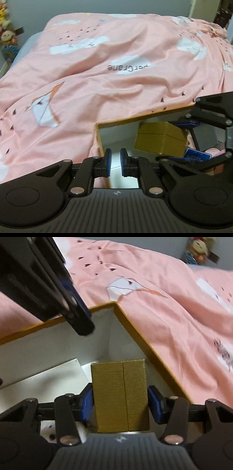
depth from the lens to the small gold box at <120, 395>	123 mm
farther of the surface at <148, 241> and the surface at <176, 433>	the surface at <148, 241>
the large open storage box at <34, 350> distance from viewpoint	192 mm
